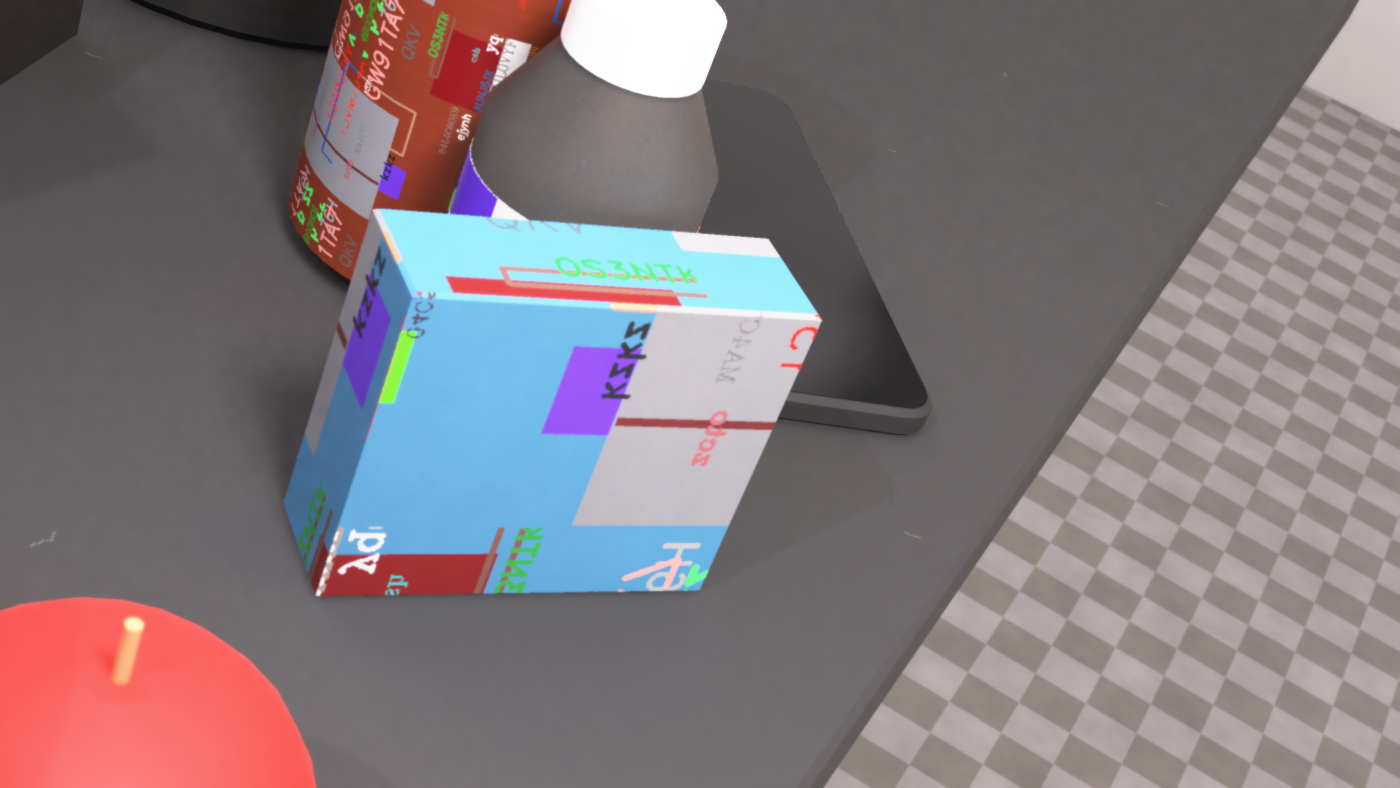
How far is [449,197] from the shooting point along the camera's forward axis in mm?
476

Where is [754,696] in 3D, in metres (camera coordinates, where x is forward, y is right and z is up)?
(0.434, 0.011, -0.061)

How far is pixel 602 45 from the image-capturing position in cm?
41.5

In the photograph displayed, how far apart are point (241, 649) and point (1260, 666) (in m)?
1.782

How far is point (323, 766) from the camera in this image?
380 millimetres

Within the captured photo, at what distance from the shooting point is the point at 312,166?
1.617 ft

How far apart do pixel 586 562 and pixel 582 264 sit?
67 millimetres

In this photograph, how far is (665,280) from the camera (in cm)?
40.7

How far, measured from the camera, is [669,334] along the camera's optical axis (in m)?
0.403

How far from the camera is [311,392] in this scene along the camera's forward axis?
0.464 metres

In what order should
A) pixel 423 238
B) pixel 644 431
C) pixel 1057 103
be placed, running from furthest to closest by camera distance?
pixel 1057 103 → pixel 644 431 → pixel 423 238

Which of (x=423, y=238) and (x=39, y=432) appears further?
(x=39, y=432)

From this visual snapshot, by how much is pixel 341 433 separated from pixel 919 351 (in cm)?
20.5

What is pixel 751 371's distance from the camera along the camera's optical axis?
41.8 centimetres

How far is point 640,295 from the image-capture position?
1.310 ft

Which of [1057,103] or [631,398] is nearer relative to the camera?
[631,398]

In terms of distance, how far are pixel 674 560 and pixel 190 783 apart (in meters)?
0.169

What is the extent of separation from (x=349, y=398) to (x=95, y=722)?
12.1 cm

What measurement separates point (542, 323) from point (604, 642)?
2.98 inches

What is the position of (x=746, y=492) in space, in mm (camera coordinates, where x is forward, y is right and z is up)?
(489, 10, -22)

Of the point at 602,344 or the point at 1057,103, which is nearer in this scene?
the point at 602,344

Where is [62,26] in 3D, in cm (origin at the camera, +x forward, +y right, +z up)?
(53.9, -15.8, 9.1)

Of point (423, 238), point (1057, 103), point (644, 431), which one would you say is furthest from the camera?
point (1057, 103)
